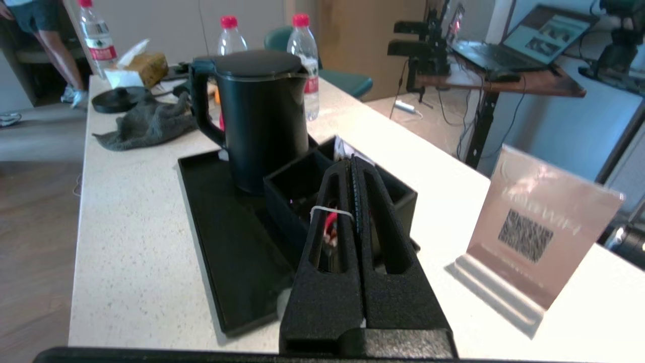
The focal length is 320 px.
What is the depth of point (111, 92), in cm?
82.8
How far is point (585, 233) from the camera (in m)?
0.275
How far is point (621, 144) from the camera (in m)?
1.120
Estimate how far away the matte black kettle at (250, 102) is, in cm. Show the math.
Actual size ~ 21.6 cm
Endpoints: (245, 50), (260, 194)
Apparent size = sqrt((260 - 245)**2 + (194 - 50)**2) = 145 px
Distance = focal length * actual size / apparent size = 320 * 21.6 / 145 = 47.7 cm
